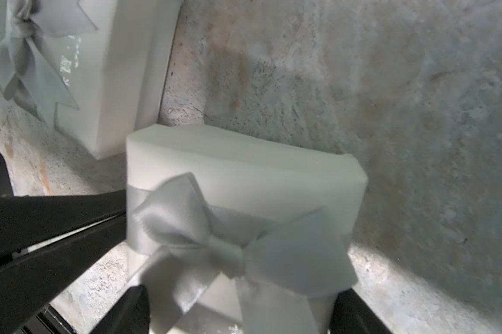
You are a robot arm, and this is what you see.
What planar nudge makes the fingers point straight at the jewelry box at pixel (241, 167)?
(A) right by 0.002 m, down by 0.040 m
(B) right by 0.002 m, up by 0.040 m
B
In the gripper's own coordinates, how far up or down is the grey ribbon bow at pixel (204, 240) from its approach axis?
(A) up by 0.020 m
(B) down by 0.020 m
A
Compute the distance along the gripper's forward axis from the finger tips to the jewelry box at pixel (241, 167).
0.014 m
What advance is still needed to bring the fingertips level with the grey ribbon bow at pixel (204, 240)?
0.005 m
How far do the fingertips need to slide left or right to match up with the grey ribbon bow at pixel (204, 240)?
Left by 0.009 m
